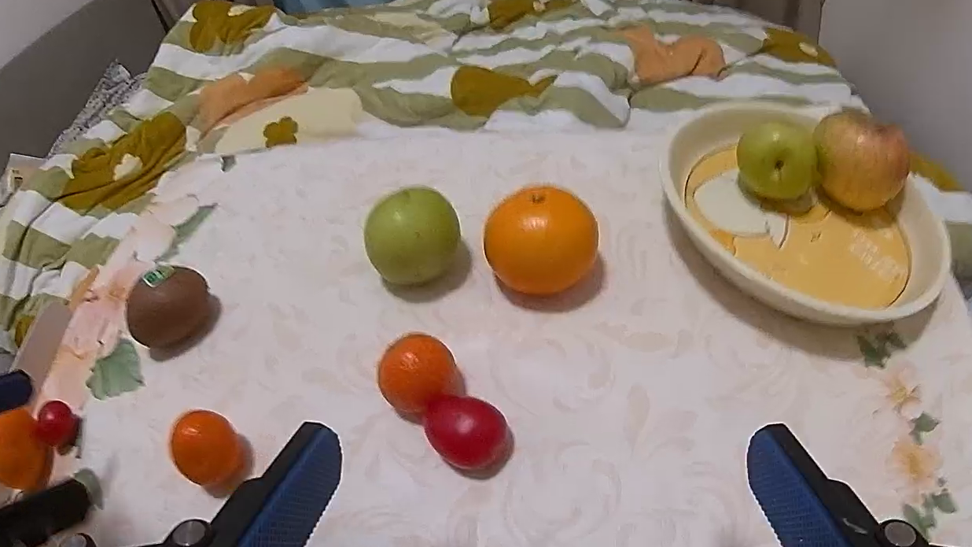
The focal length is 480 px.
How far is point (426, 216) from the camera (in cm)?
23.7
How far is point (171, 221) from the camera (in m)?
0.322
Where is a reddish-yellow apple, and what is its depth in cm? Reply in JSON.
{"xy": [861, 159], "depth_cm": 24.0}
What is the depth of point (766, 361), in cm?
22.2
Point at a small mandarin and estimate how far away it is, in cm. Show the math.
Position in the image: (416, 370)
Edges: (395, 340), (434, 401)
Size in the image = √((434 - 395)² + (401 - 340)²) = 72 px
Real size ≈ 3.2 cm
Depth = focal length × real size / size in the image = 480 × 3.2 / 72 = 21.3 cm
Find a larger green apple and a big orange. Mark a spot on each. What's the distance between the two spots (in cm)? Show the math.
Larger green apple: pixel (412, 234), depth ≈ 23.4 cm
Big orange: pixel (540, 238), depth ≈ 22.4 cm
Difference across the image ≈ 6.4 cm
Depth difference = 23.4 - 22.4 = 1.0 cm
Total distance = √(difference across the image² + depth difference²) = √(6.4² + 1.0²) = 6.5 cm
